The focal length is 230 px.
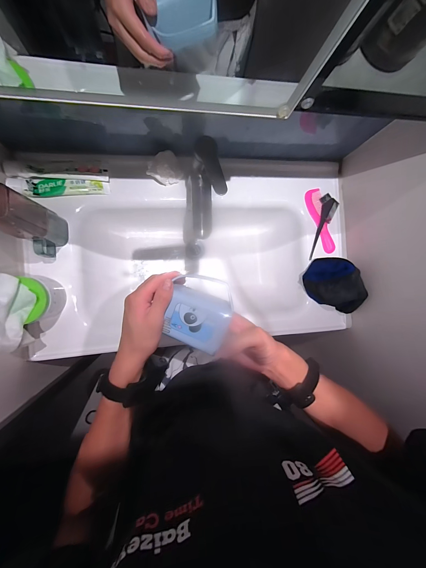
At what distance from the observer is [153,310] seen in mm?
302

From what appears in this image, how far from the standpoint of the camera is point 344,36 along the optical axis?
0.591ft

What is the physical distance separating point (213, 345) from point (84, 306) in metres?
0.387

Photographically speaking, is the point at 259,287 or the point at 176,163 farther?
the point at 259,287

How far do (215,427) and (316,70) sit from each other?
1.600ft

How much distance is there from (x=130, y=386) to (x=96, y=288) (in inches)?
13.19

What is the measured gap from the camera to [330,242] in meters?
0.651

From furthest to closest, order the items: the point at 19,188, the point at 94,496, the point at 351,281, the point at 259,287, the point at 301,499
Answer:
the point at 259,287
the point at 351,281
the point at 19,188
the point at 94,496
the point at 301,499

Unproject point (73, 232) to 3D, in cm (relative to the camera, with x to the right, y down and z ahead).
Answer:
(-32.7, -12.1, 54.6)

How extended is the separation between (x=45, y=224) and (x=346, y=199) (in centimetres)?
71.4

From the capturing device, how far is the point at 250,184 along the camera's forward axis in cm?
66.3

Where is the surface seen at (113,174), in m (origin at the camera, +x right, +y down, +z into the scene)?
(-0.238, -0.262, 0.557)

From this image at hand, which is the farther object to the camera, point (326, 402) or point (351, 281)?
point (351, 281)

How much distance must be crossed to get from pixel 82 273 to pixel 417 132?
757 mm

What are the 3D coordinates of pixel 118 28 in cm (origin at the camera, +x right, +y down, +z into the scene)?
(-13.9, -37.6, 34.3)

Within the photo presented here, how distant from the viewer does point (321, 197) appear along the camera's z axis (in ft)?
2.099

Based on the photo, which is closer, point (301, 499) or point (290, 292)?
point (301, 499)

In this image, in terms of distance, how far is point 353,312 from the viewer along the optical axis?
2.084 feet

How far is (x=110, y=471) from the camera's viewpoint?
12.91 inches

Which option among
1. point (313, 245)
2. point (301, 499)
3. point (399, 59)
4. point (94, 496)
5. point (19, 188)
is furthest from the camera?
point (313, 245)

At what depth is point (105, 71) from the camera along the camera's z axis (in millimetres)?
552

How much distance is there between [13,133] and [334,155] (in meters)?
0.719

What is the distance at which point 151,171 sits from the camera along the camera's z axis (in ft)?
1.742
